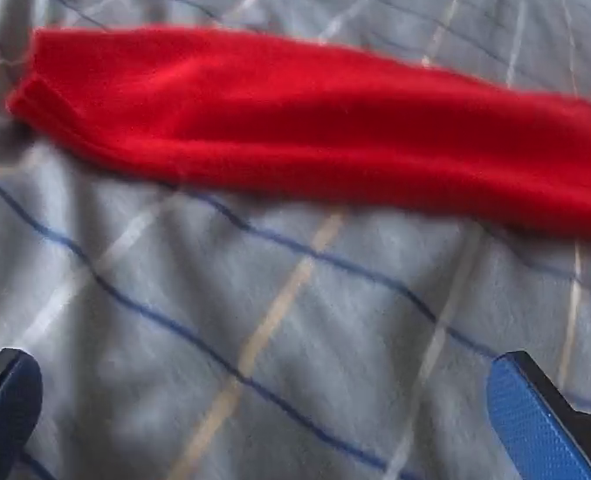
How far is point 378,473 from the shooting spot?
0.134 metres

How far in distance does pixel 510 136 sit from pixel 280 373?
162 millimetres

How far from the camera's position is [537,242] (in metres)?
0.207

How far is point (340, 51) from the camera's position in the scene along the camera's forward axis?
237mm

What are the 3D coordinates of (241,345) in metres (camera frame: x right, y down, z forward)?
(-0.015, 0.029, 0.145)

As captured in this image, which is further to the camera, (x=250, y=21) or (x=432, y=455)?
(x=250, y=21)

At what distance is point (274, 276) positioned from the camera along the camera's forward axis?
0.541ft

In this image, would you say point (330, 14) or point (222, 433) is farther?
point (330, 14)

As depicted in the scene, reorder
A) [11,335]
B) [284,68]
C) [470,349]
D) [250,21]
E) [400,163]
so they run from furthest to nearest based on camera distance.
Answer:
[250,21] > [284,68] > [400,163] > [470,349] > [11,335]

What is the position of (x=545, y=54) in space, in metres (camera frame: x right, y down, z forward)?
(0.179, -0.128, 0.336)

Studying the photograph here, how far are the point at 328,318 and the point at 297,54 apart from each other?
12.4cm

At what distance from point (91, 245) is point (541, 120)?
21.8cm

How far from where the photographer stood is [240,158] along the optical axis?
184 millimetres

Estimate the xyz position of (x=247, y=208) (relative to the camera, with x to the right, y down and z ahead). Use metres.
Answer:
(-0.016, -0.011, 0.180)

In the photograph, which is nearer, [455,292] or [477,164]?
[455,292]

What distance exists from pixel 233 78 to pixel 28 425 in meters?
0.154

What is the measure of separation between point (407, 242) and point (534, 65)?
8.34 inches

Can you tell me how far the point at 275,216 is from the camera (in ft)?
0.590

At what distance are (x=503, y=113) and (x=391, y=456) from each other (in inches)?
6.68

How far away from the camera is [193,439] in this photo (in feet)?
0.401

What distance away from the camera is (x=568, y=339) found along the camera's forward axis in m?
0.180

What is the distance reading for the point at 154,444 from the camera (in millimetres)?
118

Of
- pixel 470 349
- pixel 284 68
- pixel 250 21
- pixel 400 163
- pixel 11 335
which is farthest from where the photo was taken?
pixel 250 21
